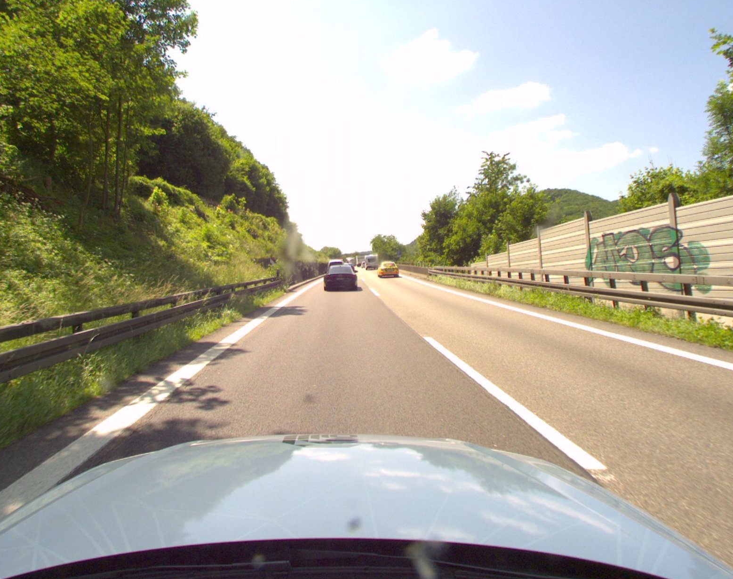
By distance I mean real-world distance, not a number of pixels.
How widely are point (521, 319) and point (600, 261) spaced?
5641 millimetres

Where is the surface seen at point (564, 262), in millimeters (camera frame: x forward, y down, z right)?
(18728, -1074, 7544)

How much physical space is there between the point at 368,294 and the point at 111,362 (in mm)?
16318

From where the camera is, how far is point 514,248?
23946 mm

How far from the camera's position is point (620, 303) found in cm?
1286

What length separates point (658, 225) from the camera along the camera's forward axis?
1334 centimetres

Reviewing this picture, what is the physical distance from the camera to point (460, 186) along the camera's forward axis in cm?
7619

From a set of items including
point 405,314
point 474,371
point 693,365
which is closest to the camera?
point 474,371

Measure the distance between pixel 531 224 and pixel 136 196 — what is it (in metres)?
23.5

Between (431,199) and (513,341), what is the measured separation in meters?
43.9

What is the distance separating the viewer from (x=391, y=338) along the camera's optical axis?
9182mm

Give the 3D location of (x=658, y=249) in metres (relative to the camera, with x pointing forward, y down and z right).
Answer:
(13.43, -1.11, 7.85)

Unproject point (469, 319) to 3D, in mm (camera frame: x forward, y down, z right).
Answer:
(12293, 741, 2571)

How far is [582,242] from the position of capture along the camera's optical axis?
17280mm

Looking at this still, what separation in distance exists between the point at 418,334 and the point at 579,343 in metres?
2.95

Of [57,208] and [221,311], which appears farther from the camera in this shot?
[57,208]

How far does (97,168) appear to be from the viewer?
18.6m

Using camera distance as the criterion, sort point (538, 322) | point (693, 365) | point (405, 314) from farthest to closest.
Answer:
1. point (405, 314)
2. point (538, 322)
3. point (693, 365)

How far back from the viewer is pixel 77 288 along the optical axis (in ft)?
36.2

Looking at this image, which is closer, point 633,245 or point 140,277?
point 140,277

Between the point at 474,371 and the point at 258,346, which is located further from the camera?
the point at 258,346

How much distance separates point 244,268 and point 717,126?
674 inches

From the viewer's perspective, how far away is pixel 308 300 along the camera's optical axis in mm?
18727
